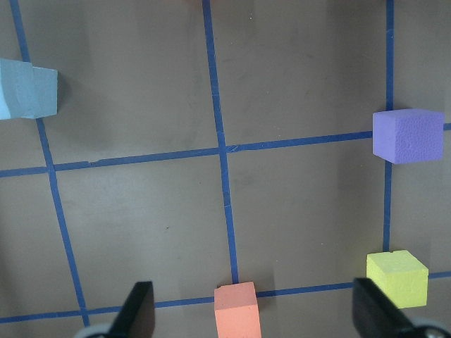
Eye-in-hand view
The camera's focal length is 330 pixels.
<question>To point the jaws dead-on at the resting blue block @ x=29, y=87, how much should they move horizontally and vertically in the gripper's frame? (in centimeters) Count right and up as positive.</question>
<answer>[-24.3, 13.2]</answer>
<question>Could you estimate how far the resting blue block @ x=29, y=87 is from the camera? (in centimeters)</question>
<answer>37.7</answer>
